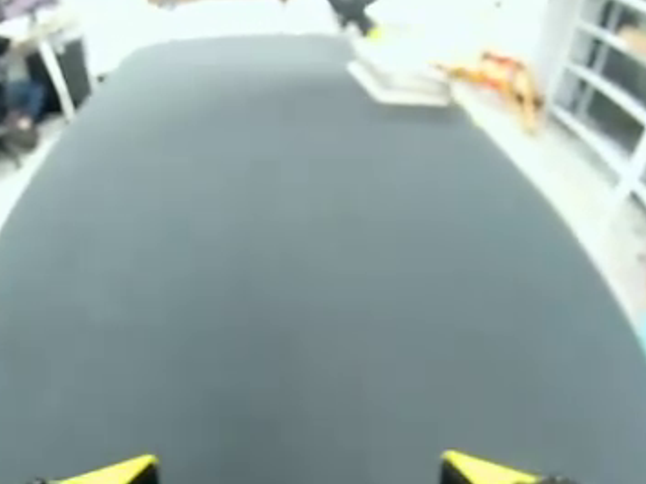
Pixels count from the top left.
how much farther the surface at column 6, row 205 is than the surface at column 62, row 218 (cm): 120.8
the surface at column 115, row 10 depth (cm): 214.9
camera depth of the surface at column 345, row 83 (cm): 68.0
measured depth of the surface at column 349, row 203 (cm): 39.8
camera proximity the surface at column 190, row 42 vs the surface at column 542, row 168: surface at column 190, row 42
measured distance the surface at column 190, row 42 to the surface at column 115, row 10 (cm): 205.8
